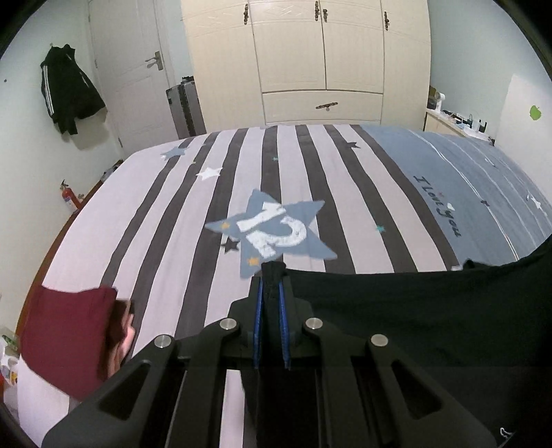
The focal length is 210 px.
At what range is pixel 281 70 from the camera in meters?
0.985

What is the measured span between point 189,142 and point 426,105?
1.551 metres

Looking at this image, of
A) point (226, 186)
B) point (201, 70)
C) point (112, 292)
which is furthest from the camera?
point (201, 70)

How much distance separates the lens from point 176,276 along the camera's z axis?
298 millimetres

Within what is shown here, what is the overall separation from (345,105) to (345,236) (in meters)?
1.177

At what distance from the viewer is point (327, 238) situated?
32.1cm

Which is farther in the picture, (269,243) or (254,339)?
(269,243)

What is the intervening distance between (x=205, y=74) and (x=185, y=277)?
1.226 m

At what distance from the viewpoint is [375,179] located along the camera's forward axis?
413 mm

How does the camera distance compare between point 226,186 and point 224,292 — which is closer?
point 224,292

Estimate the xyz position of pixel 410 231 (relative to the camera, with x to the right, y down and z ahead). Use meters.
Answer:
(0.241, 0.008, 0.306)

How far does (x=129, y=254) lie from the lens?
13.33 inches

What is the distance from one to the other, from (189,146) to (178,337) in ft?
1.992

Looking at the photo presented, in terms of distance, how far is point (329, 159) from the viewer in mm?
482

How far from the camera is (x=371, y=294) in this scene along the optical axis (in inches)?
8.91

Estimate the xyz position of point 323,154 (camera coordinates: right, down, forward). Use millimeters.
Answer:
(136, -181, 501)

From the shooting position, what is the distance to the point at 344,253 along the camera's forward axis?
297 millimetres
